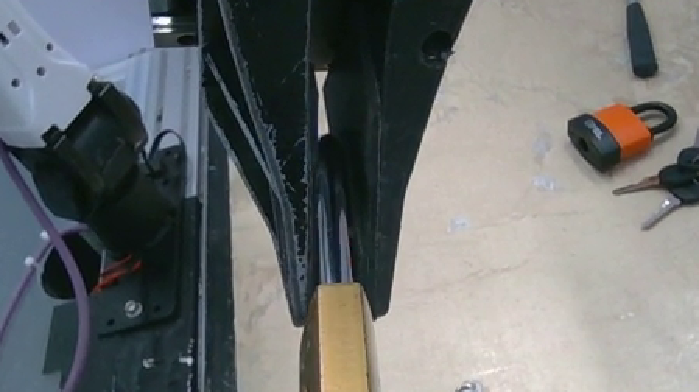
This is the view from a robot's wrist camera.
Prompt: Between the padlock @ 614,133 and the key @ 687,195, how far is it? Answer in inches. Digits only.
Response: 2.6

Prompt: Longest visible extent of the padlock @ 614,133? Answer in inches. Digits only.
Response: 3.0

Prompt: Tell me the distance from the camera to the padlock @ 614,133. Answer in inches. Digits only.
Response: 18.7

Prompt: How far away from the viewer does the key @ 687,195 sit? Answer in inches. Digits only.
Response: 17.6

